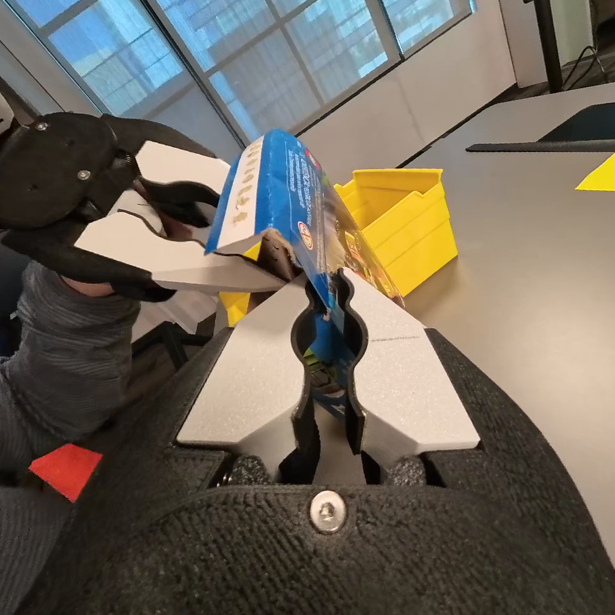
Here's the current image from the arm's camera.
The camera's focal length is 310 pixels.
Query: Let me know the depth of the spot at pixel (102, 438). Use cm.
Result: 212.0 cm
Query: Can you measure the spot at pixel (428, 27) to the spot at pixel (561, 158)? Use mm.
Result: 3137 mm
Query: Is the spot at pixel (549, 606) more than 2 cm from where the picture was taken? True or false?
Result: True
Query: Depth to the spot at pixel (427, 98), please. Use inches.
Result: 102.8 in
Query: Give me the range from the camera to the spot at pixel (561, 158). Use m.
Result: 0.360 m
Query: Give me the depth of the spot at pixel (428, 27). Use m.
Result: 2.475 m
